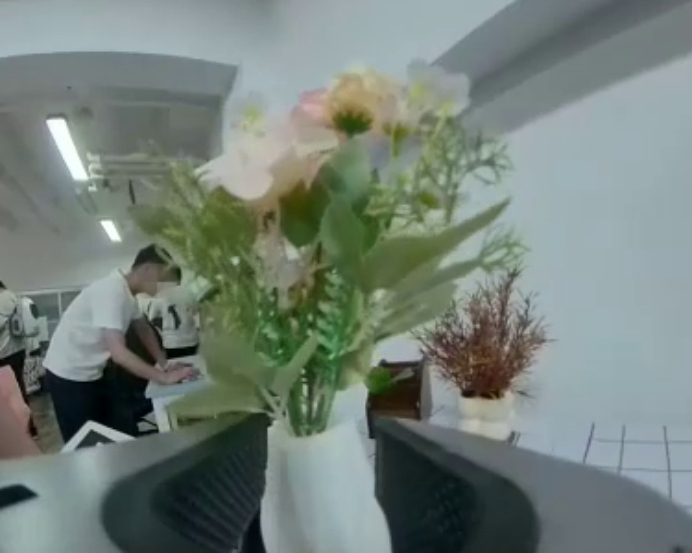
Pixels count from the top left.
Need depth of the vase at pixel 322,517 from the camera. [m]

0.116

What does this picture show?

A white vase of pale flowers and green leaves sits between two dark gripper fingers, with a reddish plant in a pale pot behind it and people in a white-walled room in the background.

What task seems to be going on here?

The gripper seems to be picking up or placing a vase of flowers.

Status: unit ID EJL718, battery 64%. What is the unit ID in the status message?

The unit ID is EJL718.

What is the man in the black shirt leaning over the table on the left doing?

His shirt is white, not black, and he is leaning over with his hands on the table.

